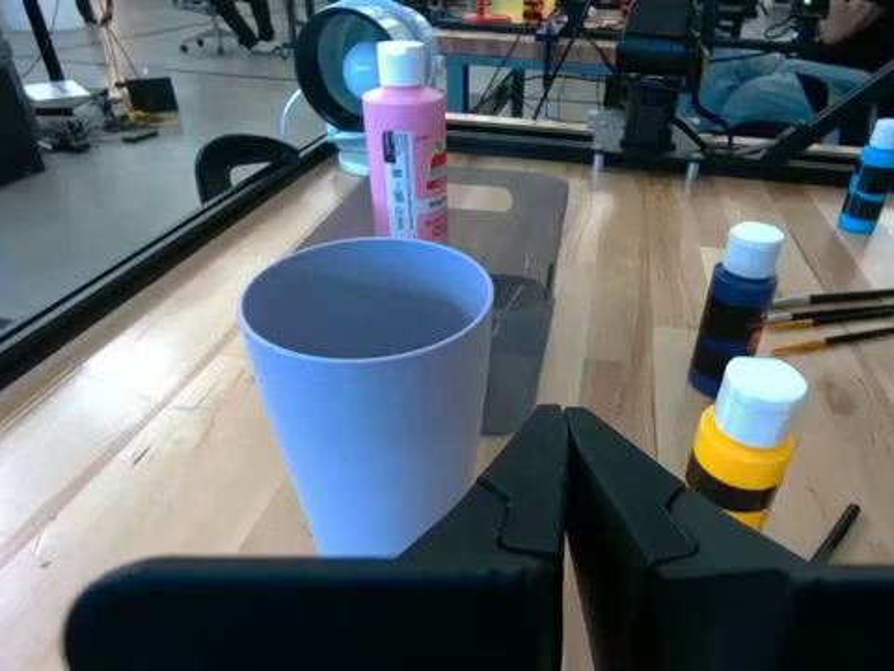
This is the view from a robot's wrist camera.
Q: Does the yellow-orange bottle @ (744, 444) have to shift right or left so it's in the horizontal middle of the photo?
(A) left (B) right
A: A
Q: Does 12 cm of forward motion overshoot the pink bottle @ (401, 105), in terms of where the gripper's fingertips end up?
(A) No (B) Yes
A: A
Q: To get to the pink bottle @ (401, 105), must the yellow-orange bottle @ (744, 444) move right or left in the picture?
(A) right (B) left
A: B
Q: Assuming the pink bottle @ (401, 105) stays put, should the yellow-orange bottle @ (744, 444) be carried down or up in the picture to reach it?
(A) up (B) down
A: A
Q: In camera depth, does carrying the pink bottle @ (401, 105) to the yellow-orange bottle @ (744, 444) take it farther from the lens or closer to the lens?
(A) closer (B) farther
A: A
